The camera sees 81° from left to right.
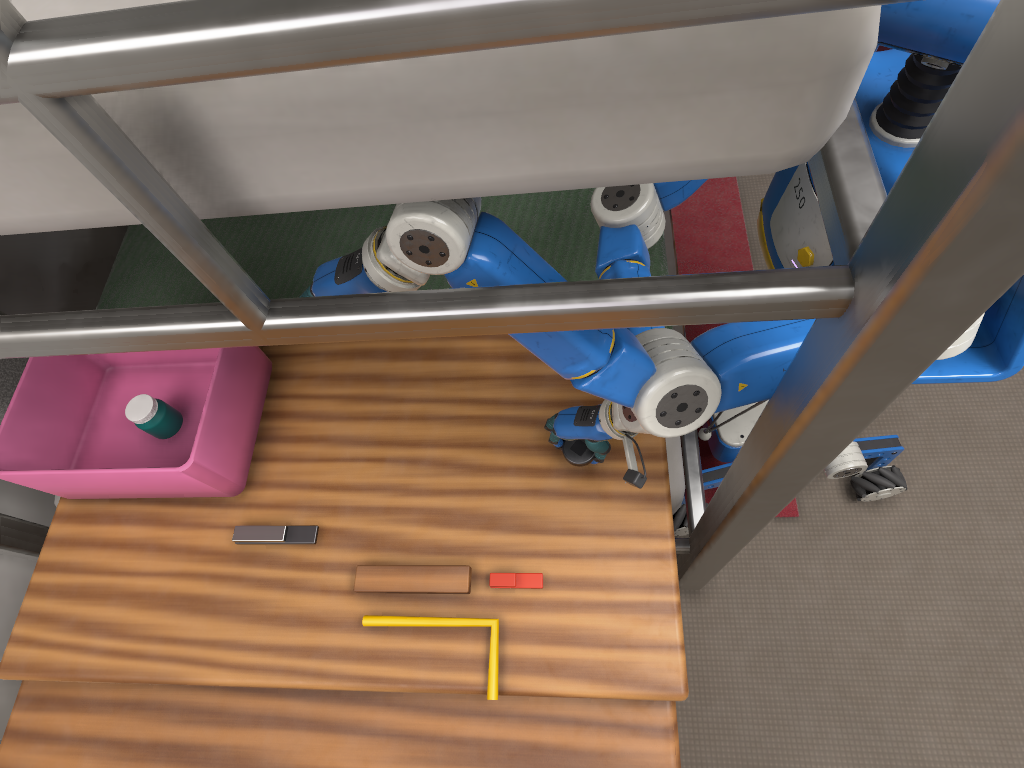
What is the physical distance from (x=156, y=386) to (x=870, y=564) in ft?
5.542

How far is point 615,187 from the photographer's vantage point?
2.919 ft

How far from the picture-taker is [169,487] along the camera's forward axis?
98.4cm

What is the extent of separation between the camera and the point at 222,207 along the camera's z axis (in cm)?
44.7

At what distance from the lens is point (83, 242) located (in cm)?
166.3

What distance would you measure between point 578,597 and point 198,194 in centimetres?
72.1

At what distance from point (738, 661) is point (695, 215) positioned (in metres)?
1.387

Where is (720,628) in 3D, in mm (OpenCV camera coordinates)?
(521, 611, 1509)

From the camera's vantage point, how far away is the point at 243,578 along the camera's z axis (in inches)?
38.37

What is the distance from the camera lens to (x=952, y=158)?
0.314m

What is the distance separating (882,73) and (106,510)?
137.0 cm

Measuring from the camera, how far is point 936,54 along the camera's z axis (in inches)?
22.62

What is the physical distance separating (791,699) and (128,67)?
5.484 feet

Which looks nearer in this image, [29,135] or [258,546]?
[29,135]

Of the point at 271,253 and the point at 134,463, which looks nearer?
the point at 134,463

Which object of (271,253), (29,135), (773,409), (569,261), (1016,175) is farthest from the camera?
(271,253)

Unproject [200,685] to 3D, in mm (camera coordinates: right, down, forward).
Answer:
(-474, 459, 919)

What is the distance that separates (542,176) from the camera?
40.9 centimetres

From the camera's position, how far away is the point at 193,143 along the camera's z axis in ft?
1.278

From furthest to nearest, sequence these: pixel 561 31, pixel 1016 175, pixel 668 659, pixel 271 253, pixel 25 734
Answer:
pixel 271 253 → pixel 25 734 → pixel 668 659 → pixel 1016 175 → pixel 561 31

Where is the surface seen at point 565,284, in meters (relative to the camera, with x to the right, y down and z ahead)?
(0.042, -0.078, 0.471)

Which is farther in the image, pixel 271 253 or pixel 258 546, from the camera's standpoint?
pixel 271 253

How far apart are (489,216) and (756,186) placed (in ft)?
6.144
